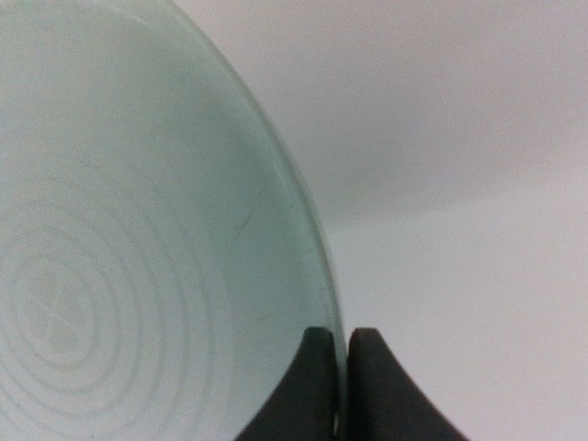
pixel (518, 64) camera distance: 203 mm
lens-to-pixel (472, 333) distance: 212 mm
pixel (333, 79)-pixel (581, 50) closer to camera: Pixel (581, 50)
farther from camera (pixel (223, 79) vs pixel (164, 126)): Pixel (223, 79)
pixel (156, 374) depth estimate: 168 mm
